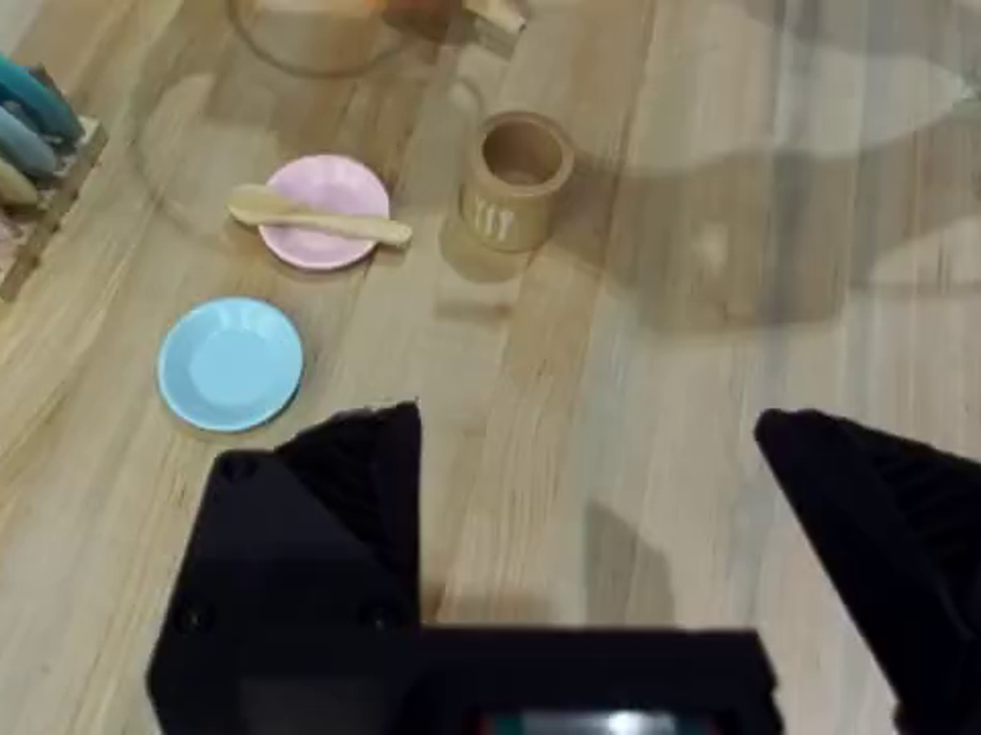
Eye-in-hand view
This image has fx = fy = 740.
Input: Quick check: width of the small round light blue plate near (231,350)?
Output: 78 mm
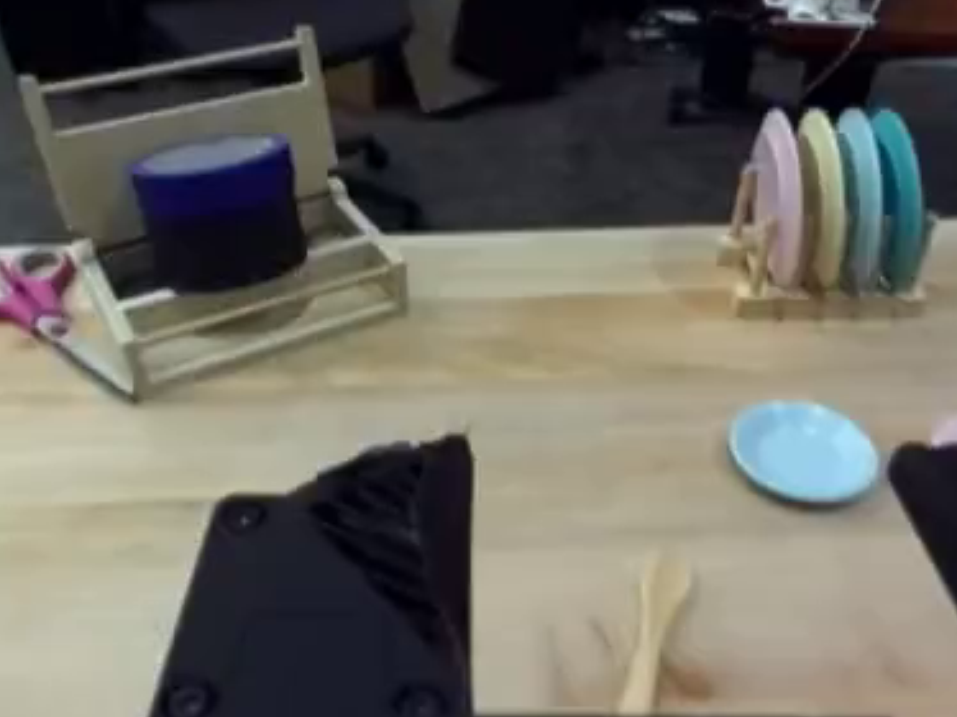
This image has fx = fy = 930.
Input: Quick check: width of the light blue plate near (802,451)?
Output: 80 mm
